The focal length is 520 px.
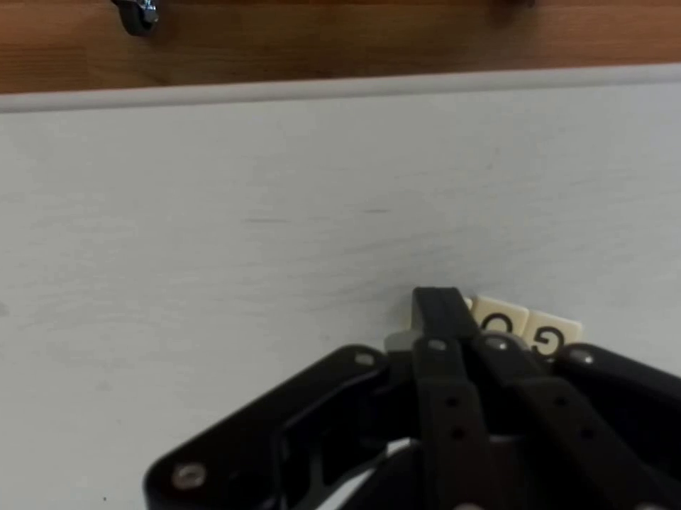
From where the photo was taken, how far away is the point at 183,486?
0.273ft

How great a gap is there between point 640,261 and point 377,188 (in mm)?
92

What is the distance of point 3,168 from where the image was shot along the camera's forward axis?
0.173m

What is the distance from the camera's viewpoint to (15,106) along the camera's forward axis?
6.75 inches

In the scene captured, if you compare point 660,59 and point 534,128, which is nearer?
point 534,128

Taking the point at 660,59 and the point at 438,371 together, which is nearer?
the point at 438,371

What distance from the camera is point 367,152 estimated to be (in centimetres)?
17.0

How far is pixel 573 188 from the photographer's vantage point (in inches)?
6.70

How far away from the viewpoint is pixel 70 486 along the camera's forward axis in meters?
0.193

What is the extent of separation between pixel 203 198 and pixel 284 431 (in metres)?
0.099

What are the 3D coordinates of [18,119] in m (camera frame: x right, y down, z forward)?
(-0.105, -0.044, 0.170)

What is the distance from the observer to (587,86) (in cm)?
16.6

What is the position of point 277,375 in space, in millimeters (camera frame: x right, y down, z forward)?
(-22, 42, 183)

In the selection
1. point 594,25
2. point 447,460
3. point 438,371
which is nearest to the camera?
point 447,460

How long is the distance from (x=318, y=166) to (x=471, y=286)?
6.5 centimetres

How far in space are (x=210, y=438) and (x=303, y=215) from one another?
92mm

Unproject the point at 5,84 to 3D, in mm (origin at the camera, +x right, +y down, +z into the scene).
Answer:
(-479, -244, 751)

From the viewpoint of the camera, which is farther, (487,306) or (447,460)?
(487,306)

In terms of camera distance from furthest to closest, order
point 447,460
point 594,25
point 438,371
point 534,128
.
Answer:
point 594,25, point 534,128, point 438,371, point 447,460

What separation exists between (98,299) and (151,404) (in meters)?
0.042

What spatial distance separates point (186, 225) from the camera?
175 millimetres

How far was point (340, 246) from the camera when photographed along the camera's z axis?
0.175 metres

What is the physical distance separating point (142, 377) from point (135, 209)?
0.060 meters
